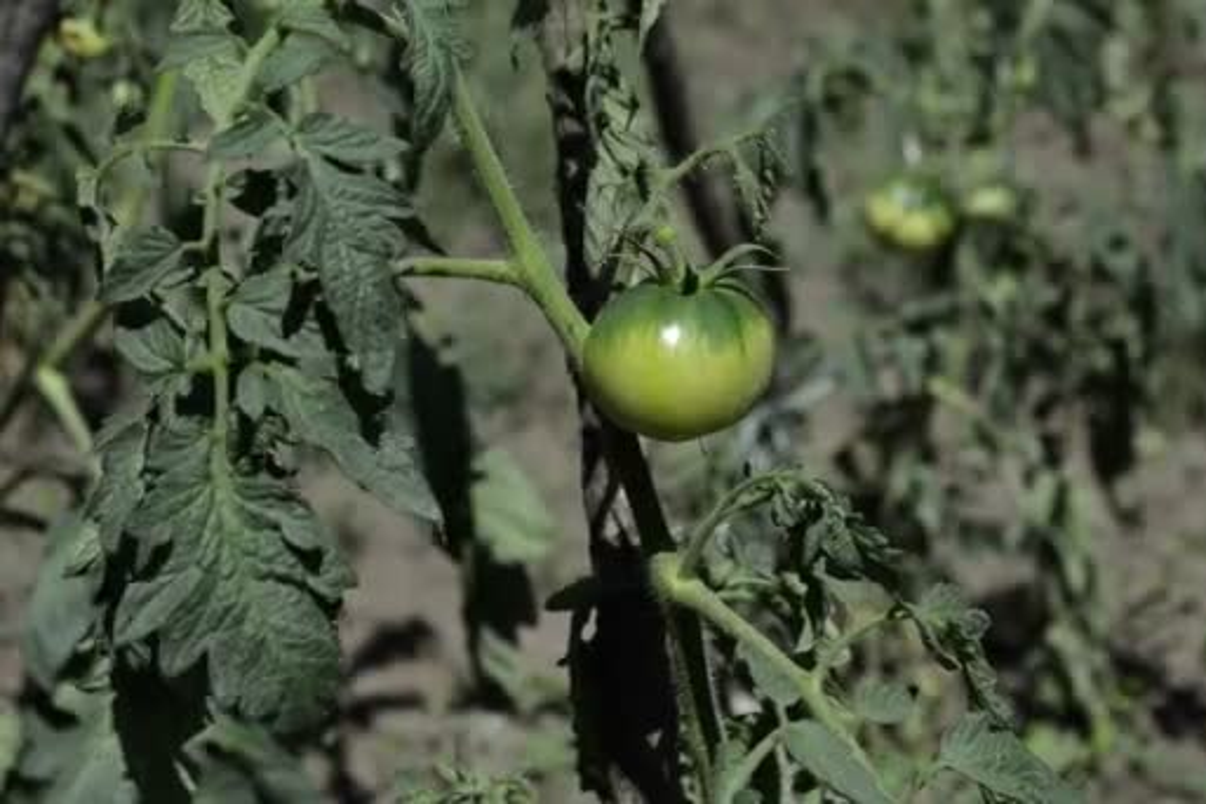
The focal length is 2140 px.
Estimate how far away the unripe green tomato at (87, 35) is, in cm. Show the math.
Edge pixels: (58, 39), (109, 39)
Real size ≈ 5.7 cm
Size in pixels = 109 − 58 = 51 px
Depth = focal length × real size / size in pixels = 2140 × 5.7 / 51 = 239.2 cm
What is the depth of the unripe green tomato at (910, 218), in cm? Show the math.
Edge pixels: (863, 212), (954, 212)
Real size ≈ 13.5 cm
Size in pixels = 954 − 863 = 91 px
Depth = focal length × real size / size in pixels = 2140 × 13.5 / 91 = 317.5 cm
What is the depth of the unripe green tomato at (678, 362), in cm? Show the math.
Edge pixels: (580, 360), (775, 360)
Real size ≈ 12.1 cm
Size in pixels = 775 − 580 = 195 px
Depth = focal length × real size / size in pixels = 2140 × 12.1 / 195 = 132.8 cm
